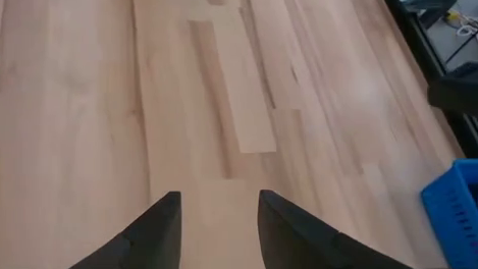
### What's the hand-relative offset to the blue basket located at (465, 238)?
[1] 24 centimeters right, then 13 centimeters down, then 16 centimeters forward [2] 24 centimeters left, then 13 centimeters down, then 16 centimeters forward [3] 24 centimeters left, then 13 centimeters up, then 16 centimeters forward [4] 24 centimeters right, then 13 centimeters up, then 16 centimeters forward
[1]

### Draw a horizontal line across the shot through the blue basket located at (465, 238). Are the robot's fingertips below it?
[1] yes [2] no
[2]

